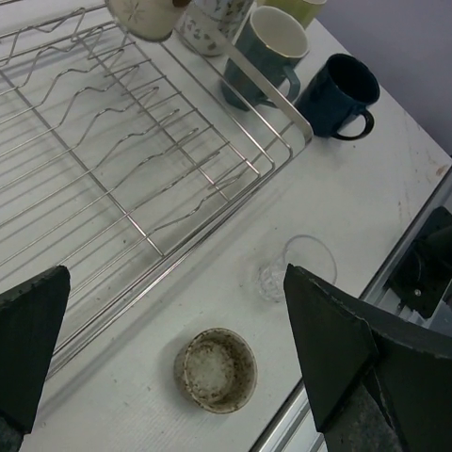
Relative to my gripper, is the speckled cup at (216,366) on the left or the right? right
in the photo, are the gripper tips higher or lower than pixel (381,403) higher
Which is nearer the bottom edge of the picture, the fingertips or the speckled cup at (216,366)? the speckled cup at (216,366)
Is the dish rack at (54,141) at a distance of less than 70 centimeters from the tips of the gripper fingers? yes
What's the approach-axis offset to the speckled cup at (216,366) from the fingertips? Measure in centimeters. 5.9 centimeters
